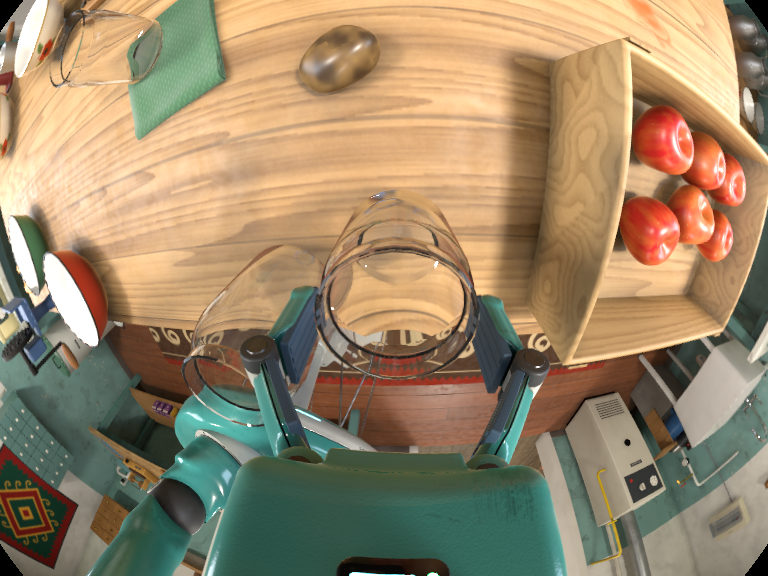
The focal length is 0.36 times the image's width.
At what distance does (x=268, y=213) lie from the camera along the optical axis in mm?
266

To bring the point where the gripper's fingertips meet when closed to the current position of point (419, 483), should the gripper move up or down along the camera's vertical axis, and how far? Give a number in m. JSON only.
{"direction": "down", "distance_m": 0.024}

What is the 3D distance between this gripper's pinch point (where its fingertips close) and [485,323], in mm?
43

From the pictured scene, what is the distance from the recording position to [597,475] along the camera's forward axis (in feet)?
3.79

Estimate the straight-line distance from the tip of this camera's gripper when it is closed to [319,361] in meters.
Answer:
0.97

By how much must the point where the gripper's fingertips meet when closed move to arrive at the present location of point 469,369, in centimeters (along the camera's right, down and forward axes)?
(47.5, 44.4, 133.4)

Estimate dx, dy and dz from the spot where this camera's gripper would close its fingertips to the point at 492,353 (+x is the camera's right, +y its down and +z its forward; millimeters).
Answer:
(39, 13, -28)

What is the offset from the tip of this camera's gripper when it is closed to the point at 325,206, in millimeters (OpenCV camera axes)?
(-64, -95, 125)

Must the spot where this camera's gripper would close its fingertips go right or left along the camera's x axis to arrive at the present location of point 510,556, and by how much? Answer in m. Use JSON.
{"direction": "right", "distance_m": 0.016}

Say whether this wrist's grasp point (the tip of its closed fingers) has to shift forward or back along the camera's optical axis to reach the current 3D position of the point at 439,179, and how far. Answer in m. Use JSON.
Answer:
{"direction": "forward", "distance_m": 0.107}

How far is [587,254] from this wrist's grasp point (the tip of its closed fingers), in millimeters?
164

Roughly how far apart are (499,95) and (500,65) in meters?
0.03

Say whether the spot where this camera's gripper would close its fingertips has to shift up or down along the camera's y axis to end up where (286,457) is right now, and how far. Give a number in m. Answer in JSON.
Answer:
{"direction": "down", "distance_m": 0.029}

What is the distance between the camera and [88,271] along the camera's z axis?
0.930 feet

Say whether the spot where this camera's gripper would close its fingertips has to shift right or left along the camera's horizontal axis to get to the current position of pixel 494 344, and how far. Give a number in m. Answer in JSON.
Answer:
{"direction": "right", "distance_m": 0.039}

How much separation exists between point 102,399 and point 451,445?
10.250ft

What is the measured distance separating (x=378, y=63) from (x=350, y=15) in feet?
0.20

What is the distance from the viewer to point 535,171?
0.752 feet

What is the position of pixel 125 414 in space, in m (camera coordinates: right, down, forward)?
(-2.512, 1.229, 1.662)

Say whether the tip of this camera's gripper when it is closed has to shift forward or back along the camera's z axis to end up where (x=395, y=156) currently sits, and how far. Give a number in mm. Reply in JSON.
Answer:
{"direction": "forward", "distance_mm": 98}
